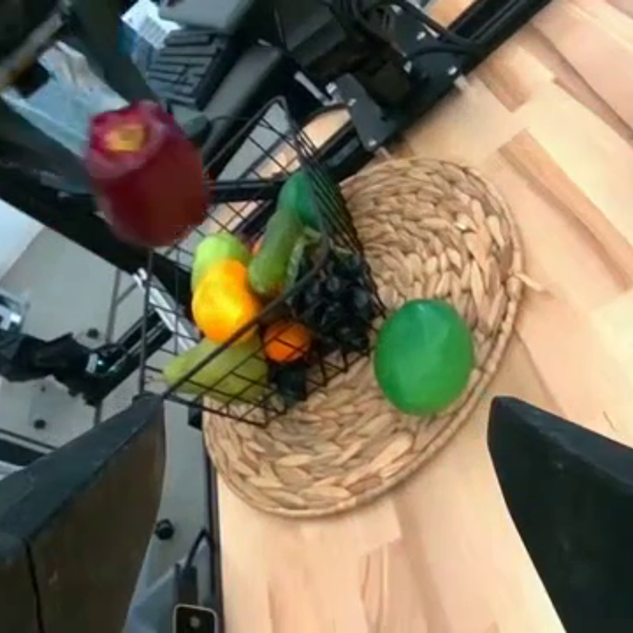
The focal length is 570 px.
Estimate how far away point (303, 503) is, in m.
0.475
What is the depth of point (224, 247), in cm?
51.5
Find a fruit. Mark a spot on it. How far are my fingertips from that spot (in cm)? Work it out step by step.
Where the fingertips would meet: pixel (336, 418), depth ≈ 10.9 cm
Fruit: pixel (424, 343), depth ≈ 38.6 cm
Forward = object depth − fingertip depth = 38.6 − 10.9 = 27.7 cm
Right of the fingertips ≈ 8.6 cm
Down from the fingertips ≈ -0.3 cm
Total distance = √(forward² + right² + down²) = √(27.7² + 8.6² + (-0.3)²) = 29.0 cm
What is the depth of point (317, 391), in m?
0.525
